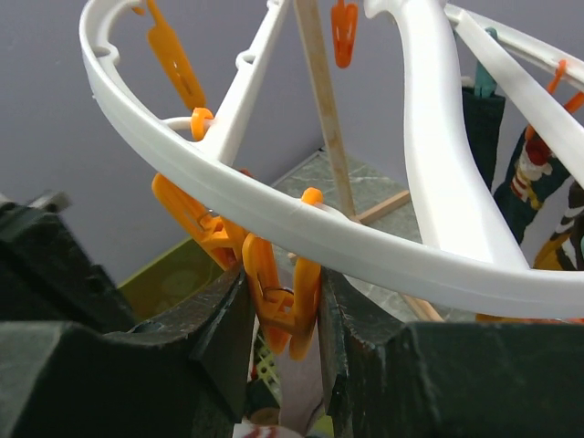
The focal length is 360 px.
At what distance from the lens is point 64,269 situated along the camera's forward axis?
6.40 inches

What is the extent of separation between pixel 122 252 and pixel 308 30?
57.7 centimetres

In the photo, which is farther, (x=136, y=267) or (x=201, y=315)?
(x=136, y=267)

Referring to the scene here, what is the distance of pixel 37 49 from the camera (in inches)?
19.78

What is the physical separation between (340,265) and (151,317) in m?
0.585

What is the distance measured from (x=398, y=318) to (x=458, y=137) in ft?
1.638

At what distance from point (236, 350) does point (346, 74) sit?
71.7 centimetres

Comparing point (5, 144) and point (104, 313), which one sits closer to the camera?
point (104, 313)

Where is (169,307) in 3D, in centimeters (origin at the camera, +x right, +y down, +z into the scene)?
(-22.4, 15.5, 61.5)

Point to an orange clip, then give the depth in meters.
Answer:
(287, 297), 0.123 meters

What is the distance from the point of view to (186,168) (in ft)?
0.313

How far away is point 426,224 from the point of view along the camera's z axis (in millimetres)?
110

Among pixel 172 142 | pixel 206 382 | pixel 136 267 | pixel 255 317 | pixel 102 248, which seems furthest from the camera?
pixel 136 267

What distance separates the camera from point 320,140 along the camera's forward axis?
3.053 feet

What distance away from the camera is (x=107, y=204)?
0.671m

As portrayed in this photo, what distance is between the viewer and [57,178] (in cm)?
59.7

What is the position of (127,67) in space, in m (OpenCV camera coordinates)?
(-0.281, -0.245, 0.580)

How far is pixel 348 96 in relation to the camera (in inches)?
29.75
